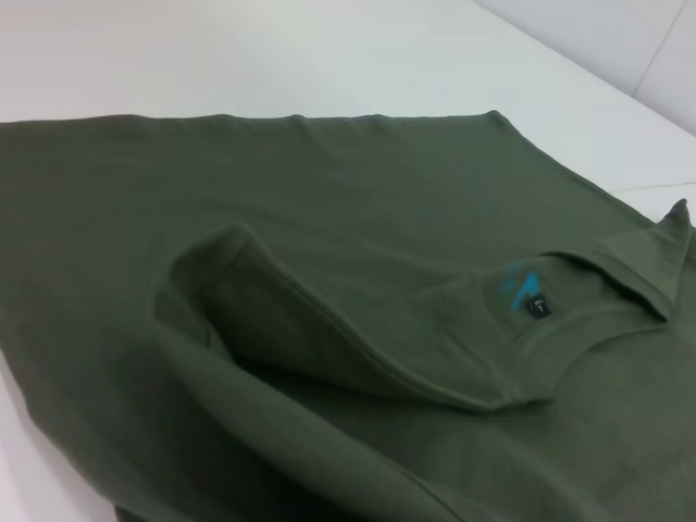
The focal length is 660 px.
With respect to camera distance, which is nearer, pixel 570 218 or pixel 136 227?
pixel 136 227

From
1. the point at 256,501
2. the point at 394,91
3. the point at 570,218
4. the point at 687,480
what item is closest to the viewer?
the point at 256,501

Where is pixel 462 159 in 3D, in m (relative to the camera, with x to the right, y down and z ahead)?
(0.106, -0.093, 0.581)

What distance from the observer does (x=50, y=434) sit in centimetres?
25.7

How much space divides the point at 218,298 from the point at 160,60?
32.9 cm

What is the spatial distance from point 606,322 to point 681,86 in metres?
0.596

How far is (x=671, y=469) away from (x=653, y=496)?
2.6 cm

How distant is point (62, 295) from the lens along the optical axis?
0.312 meters

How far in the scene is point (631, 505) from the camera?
307 millimetres

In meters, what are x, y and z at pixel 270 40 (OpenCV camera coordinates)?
(-0.073, -0.231, 0.683)

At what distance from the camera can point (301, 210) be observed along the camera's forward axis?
1.428 feet

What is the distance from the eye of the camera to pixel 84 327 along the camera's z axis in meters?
0.299

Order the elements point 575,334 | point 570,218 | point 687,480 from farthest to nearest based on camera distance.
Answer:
point 570,218
point 575,334
point 687,480

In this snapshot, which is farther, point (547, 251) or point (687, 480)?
point (547, 251)

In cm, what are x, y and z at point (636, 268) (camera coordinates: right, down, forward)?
(21.5, 0.2, 48.7)

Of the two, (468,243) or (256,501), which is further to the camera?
(468,243)

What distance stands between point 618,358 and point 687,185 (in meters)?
0.389

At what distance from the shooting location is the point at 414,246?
0.439 meters

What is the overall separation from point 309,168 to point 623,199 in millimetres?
315

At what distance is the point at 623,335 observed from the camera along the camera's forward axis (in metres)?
0.421

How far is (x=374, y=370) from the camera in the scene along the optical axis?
0.314 m

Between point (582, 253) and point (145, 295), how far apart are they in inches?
12.29

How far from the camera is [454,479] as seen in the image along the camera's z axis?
0.947 feet
